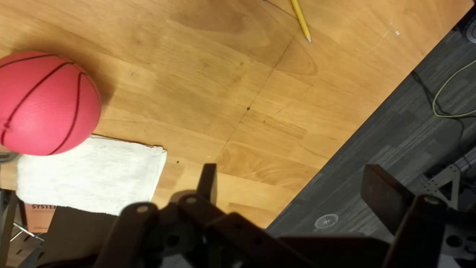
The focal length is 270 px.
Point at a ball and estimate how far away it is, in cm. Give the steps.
Location: (50, 99)
Endpoints: (50, 54), (50, 154)
Span in the image = 154 - 54 = 100 px
Real span ≈ 11.5 cm
Depth = focal length * real span / span in the image = 270 * 11.5 / 100 = 31.1 cm
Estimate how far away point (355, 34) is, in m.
0.40
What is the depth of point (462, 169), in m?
2.23
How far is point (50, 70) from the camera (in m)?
0.29
